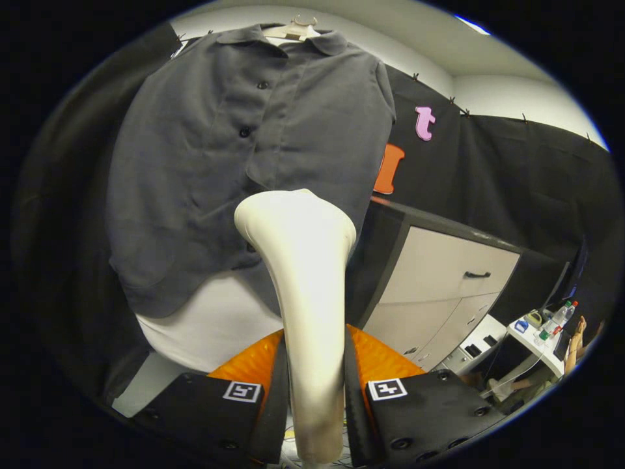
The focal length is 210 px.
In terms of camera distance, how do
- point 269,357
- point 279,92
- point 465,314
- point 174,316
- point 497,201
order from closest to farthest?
point 269,357 < point 279,92 < point 174,316 < point 465,314 < point 497,201

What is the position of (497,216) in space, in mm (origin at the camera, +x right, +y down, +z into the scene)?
(1271, -162, 1058)

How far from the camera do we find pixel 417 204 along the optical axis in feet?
4.26

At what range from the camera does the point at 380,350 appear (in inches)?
3.87

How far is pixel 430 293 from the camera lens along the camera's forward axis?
0.37 meters

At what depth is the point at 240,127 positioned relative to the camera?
261 mm

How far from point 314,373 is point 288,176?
0.919 feet

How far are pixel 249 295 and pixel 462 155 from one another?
70.18 inches

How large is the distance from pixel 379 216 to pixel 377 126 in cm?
18.5

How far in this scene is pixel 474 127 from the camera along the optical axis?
44.69 inches

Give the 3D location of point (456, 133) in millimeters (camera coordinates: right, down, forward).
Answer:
(1113, -933, 1207)

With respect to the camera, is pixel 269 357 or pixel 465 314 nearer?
pixel 269 357

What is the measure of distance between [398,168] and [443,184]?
458 mm

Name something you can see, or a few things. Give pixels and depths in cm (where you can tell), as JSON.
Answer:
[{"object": "desk", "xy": [536, 339]}, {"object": "cabinet", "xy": [441, 286], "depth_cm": 37.8}, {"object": "steamer", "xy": [306, 286], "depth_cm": 11.8}, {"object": "hanger", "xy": [294, 29]}]

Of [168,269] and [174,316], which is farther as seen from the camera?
[174,316]

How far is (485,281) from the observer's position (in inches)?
17.54

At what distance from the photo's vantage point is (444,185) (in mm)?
1313

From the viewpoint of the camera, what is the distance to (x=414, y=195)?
126.4cm
